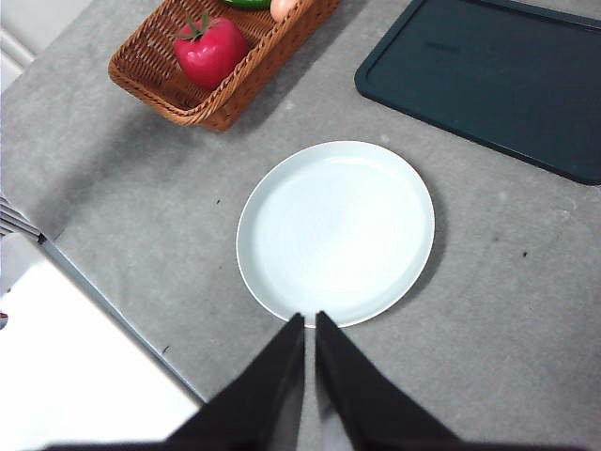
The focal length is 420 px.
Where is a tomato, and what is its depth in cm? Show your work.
Location: (209, 46)
Edge pixels: (184, 71), (233, 22)
Apparent size = √((233 - 184)² + (71 - 22)²) = 69 px
True size ≈ 8.0 cm
Depth = focal length × true size / apparent size = 420 × 8.0 / 69 = 48.7 cm
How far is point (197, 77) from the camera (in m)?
0.501
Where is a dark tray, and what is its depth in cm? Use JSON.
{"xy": [501, 72], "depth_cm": 41.4}
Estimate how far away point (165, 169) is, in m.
0.507
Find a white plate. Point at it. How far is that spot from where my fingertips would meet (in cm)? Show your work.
Where the fingertips would meet: pixel (311, 326), depth ≈ 12.3 cm
White plate: pixel (334, 239), depth ≈ 39.6 cm
Forward = object depth - fingertip depth = 39.6 - 12.3 = 27.3 cm
Right of the fingertips ≈ 2.4 cm
Down from the fingertips ≈ -1.6 cm
Distance = √(forward² + right² + down²) = √(27.3² + 2.4² + (-1.6)²) = 27.5 cm
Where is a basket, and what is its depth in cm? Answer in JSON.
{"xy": [145, 68], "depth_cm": 54.7}
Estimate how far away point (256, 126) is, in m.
0.490
